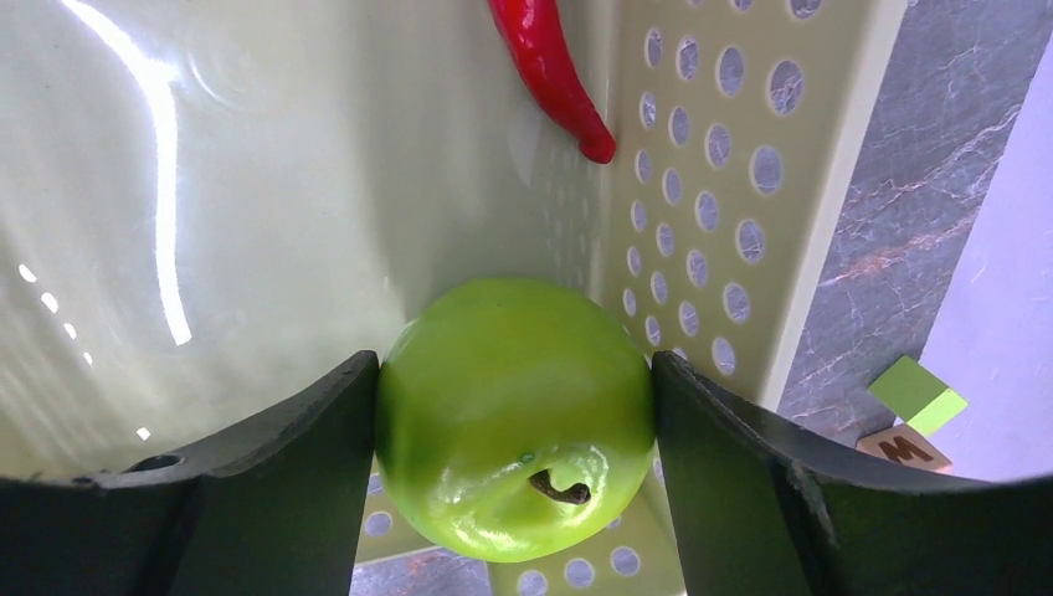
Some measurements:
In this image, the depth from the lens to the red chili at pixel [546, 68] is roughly 13.2 centimetres.
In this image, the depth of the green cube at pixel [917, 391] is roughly 24.8 centimetres.
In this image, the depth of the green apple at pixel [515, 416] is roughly 12.0 centimetres.
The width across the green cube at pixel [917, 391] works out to 2.4 centimetres.
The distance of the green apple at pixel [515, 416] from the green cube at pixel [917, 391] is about 22.6 centimetres.
